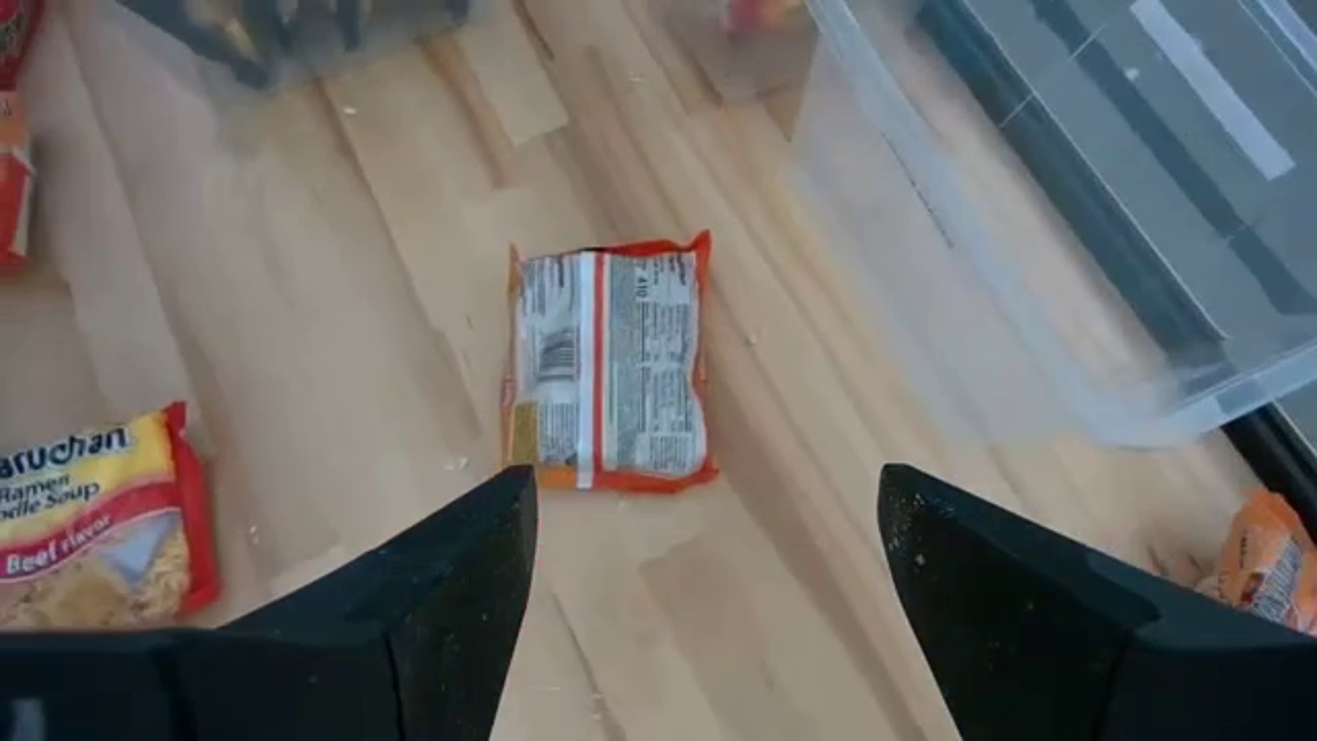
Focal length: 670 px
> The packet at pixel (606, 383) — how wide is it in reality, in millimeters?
108 mm
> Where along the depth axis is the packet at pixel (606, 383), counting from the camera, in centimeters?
35.6 cm
